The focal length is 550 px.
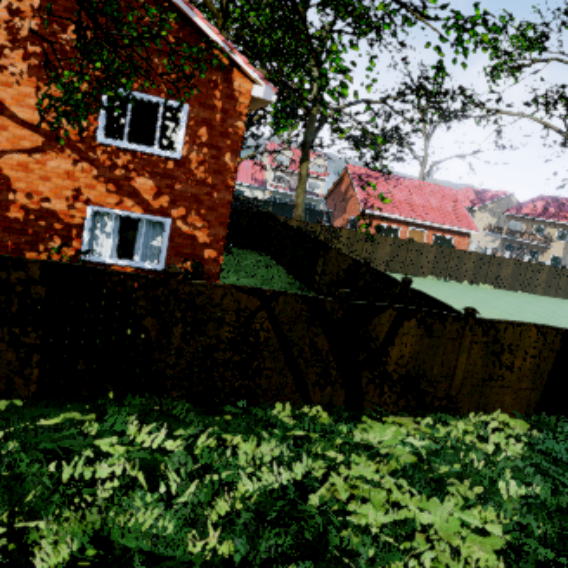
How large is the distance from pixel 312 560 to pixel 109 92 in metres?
8.80

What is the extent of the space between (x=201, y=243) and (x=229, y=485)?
8.48m

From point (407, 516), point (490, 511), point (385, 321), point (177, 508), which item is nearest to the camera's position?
point (177, 508)

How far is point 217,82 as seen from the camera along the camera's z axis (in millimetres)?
14922

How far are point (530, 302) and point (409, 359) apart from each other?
26.9 metres

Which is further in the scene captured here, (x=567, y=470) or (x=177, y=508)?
(x=567, y=470)

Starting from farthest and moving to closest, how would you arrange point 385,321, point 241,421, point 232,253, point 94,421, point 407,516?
point 232,253 → point 385,321 → point 241,421 → point 94,421 → point 407,516

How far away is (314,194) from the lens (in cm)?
7686

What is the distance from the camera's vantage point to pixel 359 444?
10266 millimetres

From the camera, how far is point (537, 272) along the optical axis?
39.2 m

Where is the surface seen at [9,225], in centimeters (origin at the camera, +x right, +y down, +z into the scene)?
(-652, -142, 1473)

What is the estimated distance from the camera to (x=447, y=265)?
37.5 m

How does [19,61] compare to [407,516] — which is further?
[19,61]

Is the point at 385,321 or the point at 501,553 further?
the point at 385,321

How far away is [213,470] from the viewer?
8.86m

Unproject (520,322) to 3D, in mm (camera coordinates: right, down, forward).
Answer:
(5501, 907, 12154)

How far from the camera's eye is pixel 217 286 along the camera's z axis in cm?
1054

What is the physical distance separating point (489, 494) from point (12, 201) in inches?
499

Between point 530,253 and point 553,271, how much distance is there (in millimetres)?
26099

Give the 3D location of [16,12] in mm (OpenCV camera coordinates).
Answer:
(-5986, -6230, 13781)

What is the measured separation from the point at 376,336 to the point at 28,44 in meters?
10.6

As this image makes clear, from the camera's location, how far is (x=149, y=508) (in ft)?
23.3

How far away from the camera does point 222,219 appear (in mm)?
15709
